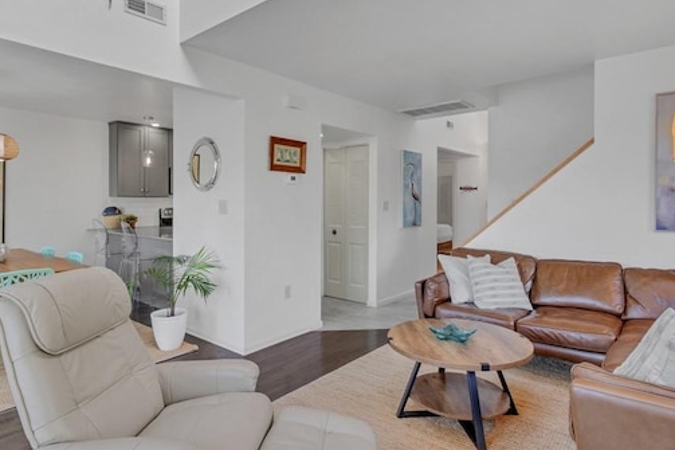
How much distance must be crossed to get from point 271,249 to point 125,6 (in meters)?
2.24

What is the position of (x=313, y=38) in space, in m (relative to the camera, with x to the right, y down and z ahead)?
(-0.18, -1.40, 2.98)

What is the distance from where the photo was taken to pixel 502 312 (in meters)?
3.33

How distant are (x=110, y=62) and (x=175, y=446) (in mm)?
2516

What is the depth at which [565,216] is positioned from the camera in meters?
3.87

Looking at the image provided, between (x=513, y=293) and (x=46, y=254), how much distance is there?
4.48 m

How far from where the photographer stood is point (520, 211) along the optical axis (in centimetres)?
413

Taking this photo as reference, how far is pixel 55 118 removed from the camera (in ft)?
17.4

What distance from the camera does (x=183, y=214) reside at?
4.11 meters

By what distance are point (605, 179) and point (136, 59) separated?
4.02 m

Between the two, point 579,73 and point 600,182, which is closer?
point 600,182

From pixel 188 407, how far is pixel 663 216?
12.6 ft

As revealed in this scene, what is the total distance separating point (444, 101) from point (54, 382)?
15.2ft

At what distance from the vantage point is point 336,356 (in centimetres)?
356

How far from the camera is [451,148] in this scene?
6.89m

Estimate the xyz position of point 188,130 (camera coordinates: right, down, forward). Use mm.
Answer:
(-1516, -957, 4017)

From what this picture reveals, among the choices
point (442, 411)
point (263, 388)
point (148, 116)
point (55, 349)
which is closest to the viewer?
point (55, 349)

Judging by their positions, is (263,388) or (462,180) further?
(462,180)

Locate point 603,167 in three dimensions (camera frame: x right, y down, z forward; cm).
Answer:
(240, -53, 368)

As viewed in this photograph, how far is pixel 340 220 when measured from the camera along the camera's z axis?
5.74 meters

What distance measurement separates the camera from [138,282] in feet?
17.3

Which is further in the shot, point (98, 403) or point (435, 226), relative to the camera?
point (435, 226)

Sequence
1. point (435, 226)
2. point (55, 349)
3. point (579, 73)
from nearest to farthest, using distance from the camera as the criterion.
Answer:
point (55, 349) < point (579, 73) < point (435, 226)
